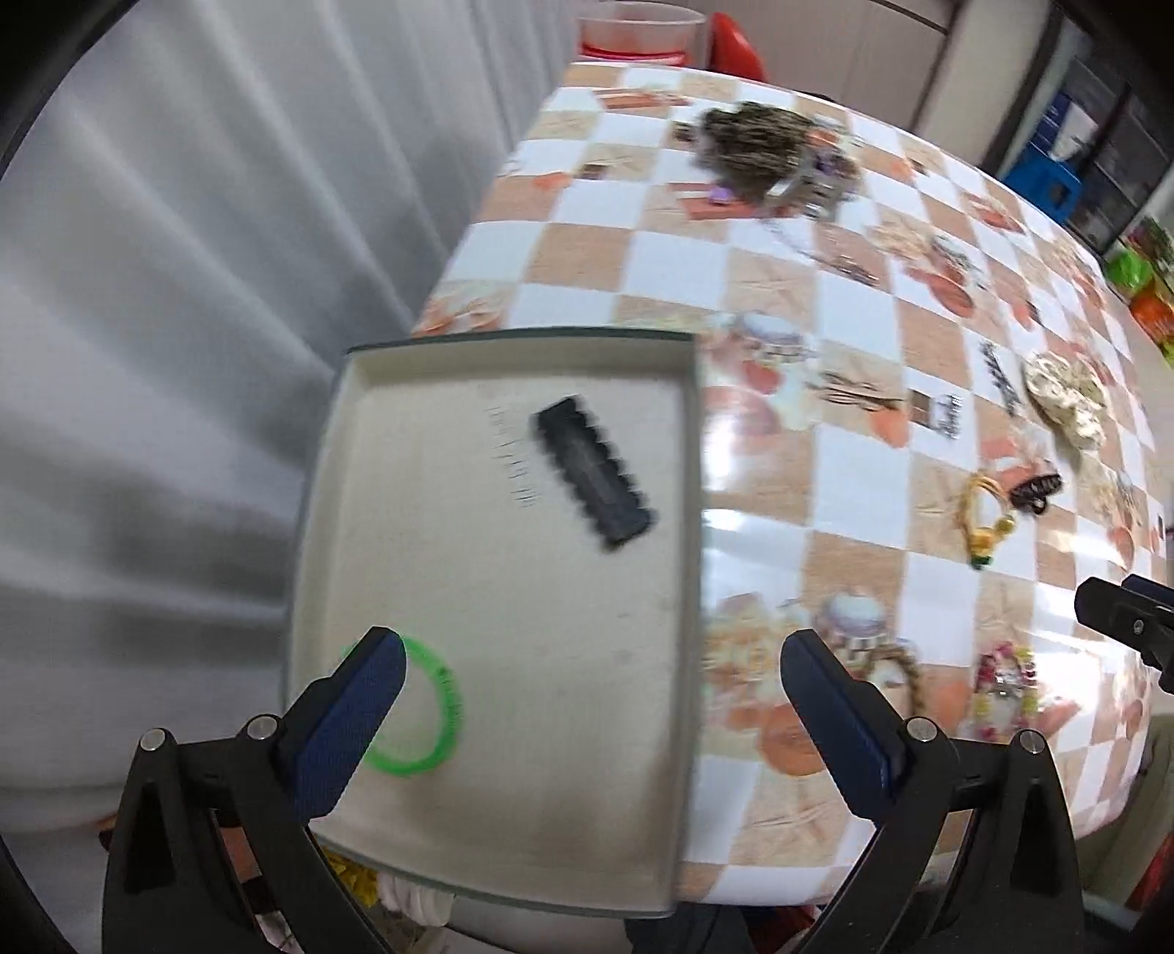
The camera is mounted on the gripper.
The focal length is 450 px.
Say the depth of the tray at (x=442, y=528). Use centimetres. Approx. 21.0 centimetres
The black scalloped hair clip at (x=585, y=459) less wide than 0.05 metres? Yes
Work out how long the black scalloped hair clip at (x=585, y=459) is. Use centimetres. Approx. 7.1 centimetres
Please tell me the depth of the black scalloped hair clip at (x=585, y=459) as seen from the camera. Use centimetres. Approx. 20.3 centimetres
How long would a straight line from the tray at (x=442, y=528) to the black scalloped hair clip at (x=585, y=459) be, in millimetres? Approx. 76 millimetres
